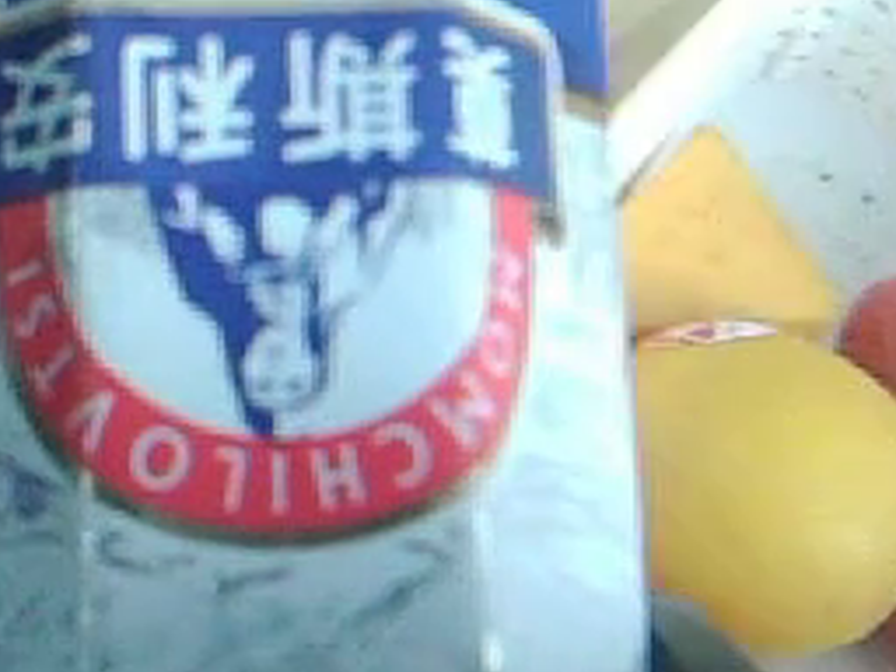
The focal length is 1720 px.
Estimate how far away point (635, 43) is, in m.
0.412
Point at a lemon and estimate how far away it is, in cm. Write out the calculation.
Pixel: (792, 498)
Edges: (778, 335), (806, 649)
Size in pixels = sqrt((806 - 778)^2 + (649 - 335)^2) = 315 px
Actual size ≈ 5.6 cm
Depth = focal length * actual size / size in pixels = 1720 * 5.6 / 315 = 30.6 cm
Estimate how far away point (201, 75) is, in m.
0.094
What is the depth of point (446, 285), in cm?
9.5
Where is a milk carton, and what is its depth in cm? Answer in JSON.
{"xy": [239, 544], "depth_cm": 9.1}
